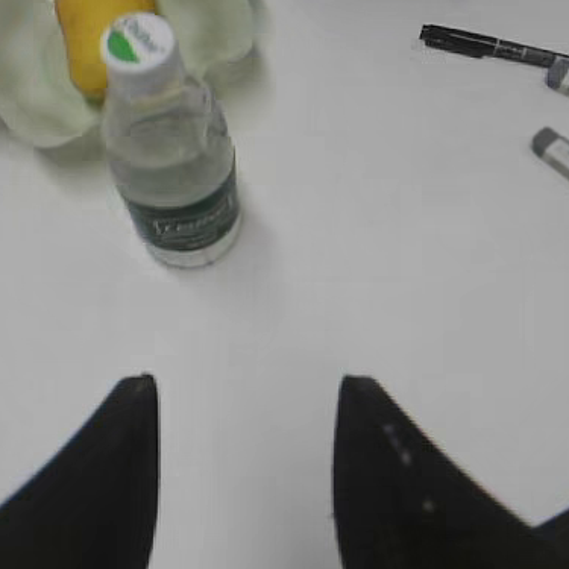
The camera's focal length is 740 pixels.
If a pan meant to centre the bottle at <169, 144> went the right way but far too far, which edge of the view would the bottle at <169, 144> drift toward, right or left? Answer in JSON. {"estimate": "right"}
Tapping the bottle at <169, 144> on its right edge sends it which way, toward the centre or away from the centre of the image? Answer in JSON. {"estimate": "away from the centre"}
